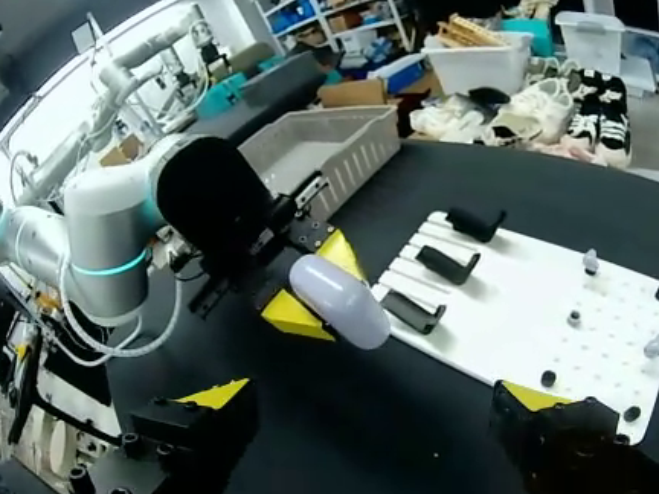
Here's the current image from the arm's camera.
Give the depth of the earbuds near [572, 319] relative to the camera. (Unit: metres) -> 0.205 m
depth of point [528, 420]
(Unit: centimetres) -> 6.6 cm
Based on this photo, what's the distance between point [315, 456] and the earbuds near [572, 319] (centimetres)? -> 25.7 cm
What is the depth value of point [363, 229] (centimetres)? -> 42.9 cm
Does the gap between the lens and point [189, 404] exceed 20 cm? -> no
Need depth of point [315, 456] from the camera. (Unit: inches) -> 9.7 in
